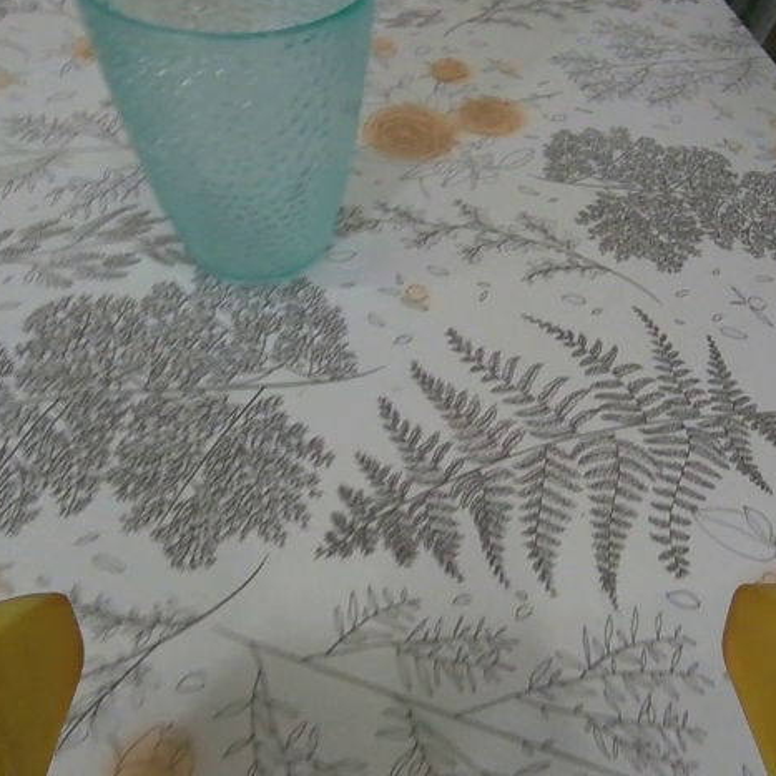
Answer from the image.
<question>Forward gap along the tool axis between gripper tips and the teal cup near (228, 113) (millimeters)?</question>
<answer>105 mm</answer>
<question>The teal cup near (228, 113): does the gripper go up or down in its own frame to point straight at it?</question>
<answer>up</answer>
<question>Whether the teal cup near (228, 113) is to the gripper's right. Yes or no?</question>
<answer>no</answer>
